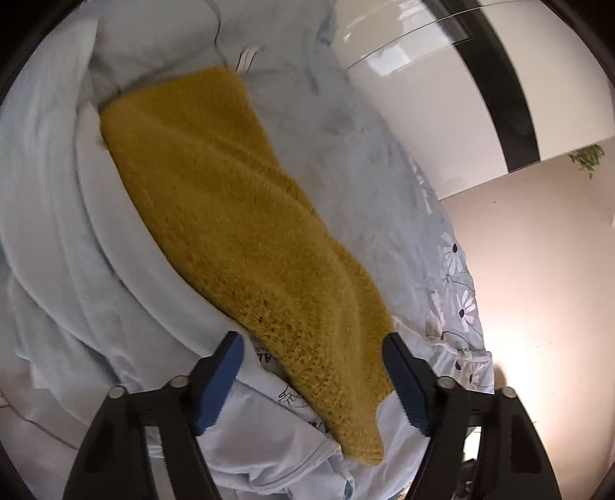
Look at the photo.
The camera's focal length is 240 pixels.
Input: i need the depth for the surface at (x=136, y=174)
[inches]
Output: 4.2 in
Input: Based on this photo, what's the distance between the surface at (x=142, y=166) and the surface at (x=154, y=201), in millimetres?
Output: 26 mm
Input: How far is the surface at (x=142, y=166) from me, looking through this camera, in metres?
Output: 0.109 m
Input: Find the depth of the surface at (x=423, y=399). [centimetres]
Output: 6.4 cm
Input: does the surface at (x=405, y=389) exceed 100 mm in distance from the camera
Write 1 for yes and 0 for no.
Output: 0
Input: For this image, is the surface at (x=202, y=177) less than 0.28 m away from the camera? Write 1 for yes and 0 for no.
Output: 1
